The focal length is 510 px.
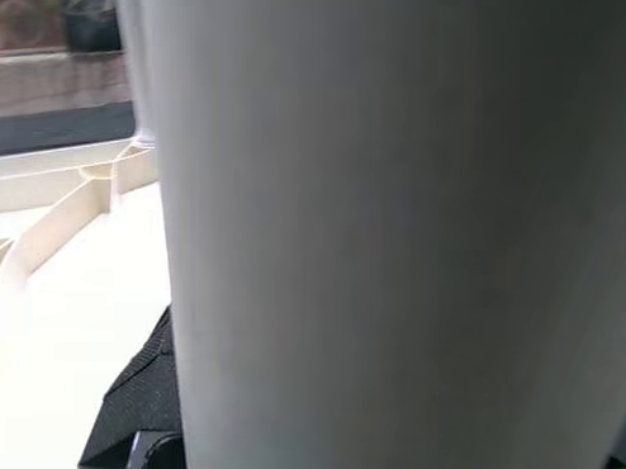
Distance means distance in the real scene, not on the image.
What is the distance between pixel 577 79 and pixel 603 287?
2.0 centimetres

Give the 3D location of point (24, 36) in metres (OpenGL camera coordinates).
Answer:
(-0.535, 0.368, -0.901)

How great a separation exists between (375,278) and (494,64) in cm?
2.0

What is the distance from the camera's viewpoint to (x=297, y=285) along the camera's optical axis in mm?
48

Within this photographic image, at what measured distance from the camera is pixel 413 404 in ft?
0.17

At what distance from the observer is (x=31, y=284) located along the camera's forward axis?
322 mm

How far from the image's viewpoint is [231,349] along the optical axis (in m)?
0.05

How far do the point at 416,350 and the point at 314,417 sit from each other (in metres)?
0.01

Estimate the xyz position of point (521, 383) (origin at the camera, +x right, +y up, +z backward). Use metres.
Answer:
(0.020, -0.014, -0.051)

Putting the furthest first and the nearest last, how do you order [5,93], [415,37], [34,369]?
[5,93] > [34,369] > [415,37]

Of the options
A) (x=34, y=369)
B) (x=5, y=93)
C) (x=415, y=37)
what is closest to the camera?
(x=415, y=37)

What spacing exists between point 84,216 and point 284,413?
1.245 feet

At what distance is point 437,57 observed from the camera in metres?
0.04

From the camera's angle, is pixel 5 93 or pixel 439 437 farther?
pixel 5 93

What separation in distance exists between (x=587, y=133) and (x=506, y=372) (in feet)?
0.07

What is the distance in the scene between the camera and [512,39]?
0.126 feet

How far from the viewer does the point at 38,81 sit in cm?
91.8

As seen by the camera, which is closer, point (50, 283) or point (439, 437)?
point (439, 437)

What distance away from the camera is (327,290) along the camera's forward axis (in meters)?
0.05

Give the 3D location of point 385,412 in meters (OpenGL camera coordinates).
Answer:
(0.007, -0.018, -0.052)

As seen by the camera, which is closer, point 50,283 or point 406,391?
point 406,391

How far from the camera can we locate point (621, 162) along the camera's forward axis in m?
0.04
